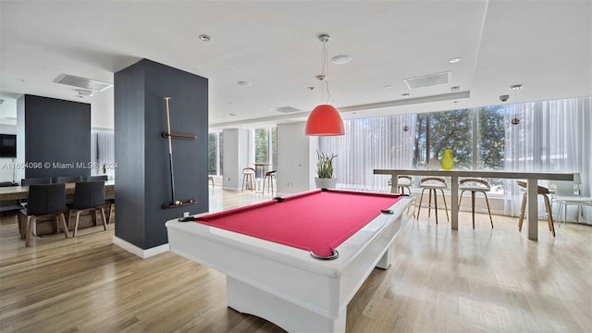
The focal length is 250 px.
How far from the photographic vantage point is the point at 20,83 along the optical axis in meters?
4.09

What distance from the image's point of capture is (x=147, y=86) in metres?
3.14

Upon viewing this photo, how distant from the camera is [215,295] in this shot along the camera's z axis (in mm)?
2301

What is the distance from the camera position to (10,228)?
14.6 ft

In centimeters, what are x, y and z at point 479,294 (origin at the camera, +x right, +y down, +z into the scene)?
(168, 117, 230)

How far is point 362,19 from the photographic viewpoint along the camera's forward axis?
222 cm

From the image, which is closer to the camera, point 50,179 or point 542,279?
point 542,279

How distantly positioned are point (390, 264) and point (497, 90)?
11.5 ft

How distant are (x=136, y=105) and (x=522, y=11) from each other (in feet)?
13.2

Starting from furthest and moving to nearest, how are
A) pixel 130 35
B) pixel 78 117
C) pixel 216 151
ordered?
1. pixel 216 151
2. pixel 78 117
3. pixel 130 35

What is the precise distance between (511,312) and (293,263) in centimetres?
212

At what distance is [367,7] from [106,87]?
14.7ft

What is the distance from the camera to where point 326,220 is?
191cm

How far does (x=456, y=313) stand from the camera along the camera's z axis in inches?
79.8

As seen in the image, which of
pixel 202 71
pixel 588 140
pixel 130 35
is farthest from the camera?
pixel 588 140

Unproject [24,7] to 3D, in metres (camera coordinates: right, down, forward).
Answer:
(-2.21, -1.29, 2.05)

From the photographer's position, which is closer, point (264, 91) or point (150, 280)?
point (150, 280)

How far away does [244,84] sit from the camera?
13.9 ft

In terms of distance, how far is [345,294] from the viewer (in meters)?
1.17

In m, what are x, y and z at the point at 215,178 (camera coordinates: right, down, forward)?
(-3.45, 0.53, 10.71)

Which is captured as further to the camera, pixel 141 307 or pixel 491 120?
pixel 491 120

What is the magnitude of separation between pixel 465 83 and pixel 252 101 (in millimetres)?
3986

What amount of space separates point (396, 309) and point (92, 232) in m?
4.77
